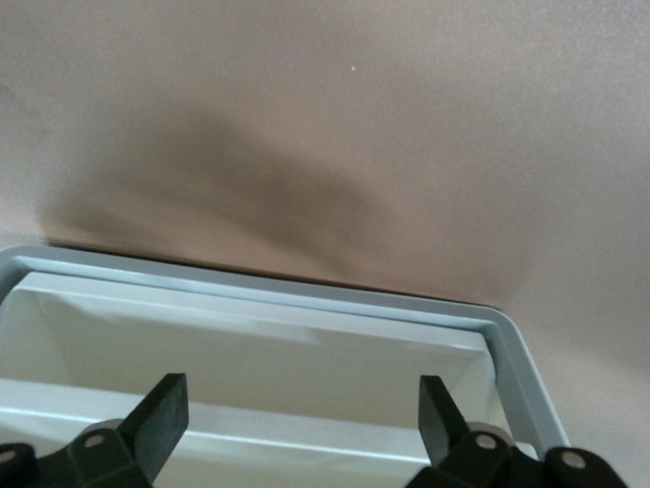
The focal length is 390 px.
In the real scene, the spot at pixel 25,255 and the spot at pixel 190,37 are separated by 14.8 centimeters, point to point.
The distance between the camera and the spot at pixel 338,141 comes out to 17.0 centimeters.
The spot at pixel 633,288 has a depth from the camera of 20.8 centimeters.
